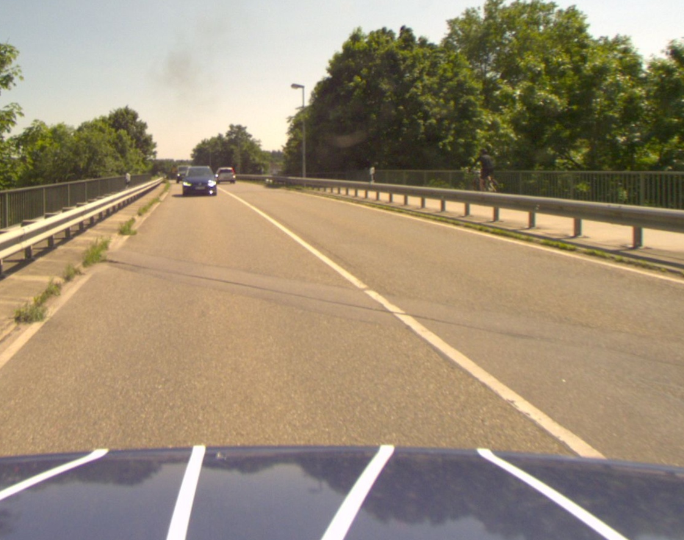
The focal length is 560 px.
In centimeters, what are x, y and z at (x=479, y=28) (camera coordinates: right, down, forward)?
(1246, -2258, 5367)

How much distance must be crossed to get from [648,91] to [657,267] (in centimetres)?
1776

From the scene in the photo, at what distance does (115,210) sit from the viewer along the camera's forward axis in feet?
54.6

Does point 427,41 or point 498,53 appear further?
point 498,53

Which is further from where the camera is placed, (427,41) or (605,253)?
(427,41)

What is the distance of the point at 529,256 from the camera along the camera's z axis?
9.70 m

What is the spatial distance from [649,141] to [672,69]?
2.48 metres

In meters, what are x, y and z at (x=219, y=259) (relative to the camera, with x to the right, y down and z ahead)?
(-2.12, -0.15, 9.44)

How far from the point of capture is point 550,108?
2152 cm

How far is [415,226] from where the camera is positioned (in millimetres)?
13505

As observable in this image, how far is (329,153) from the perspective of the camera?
4525cm

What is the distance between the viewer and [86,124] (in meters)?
47.1

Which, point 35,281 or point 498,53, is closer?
point 35,281

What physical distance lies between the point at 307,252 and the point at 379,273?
2.13 m

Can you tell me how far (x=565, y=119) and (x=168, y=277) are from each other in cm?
1859

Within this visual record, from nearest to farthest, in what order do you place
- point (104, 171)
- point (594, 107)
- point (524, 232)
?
1. point (524, 232)
2. point (594, 107)
3. point (104, 171)

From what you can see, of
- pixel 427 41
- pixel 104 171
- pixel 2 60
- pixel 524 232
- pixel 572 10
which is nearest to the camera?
pixel 2 60

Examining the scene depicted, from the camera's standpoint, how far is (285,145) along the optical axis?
5789 cm

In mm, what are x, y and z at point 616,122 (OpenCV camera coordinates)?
(9172, -5283, 21797)

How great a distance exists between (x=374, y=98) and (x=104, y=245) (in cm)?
3476

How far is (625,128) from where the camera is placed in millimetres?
25467

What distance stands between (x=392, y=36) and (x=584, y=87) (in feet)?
69.7

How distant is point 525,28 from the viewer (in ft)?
162
